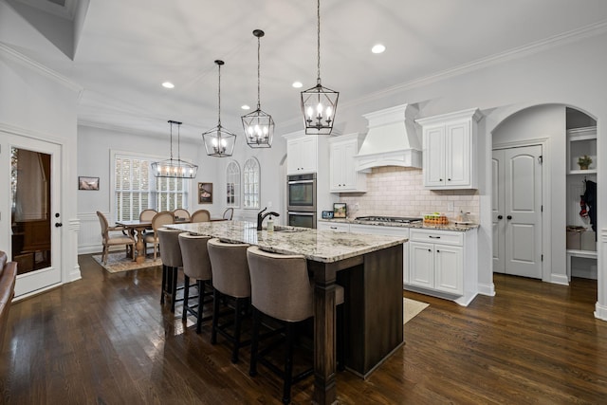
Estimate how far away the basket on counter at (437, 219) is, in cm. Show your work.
Edges: (423, 219), (448, 219)
Physical size ≈ 35.2 cm
Size in pixels = 448 − 423 = 25 px
Focal length ≈ 290 px
Depth = focal length × physical size / size in pixels = 290 × 35.2 / 25 = 408.3 cm
